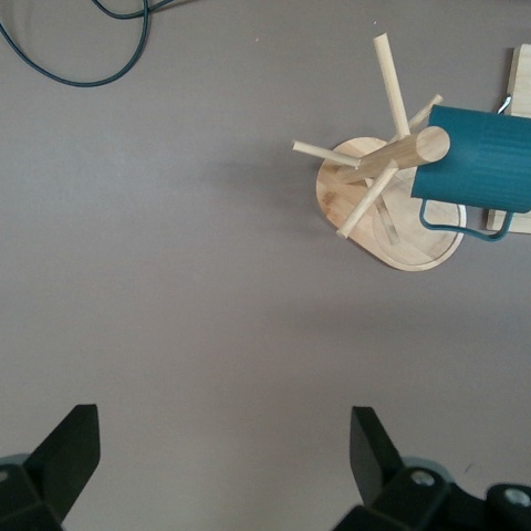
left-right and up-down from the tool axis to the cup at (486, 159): 19.5 centimeters right, 13.4 centimeters up.
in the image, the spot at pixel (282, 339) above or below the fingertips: Above.
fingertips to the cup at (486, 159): 30.0 centimeters.
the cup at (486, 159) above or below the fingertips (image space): Above.
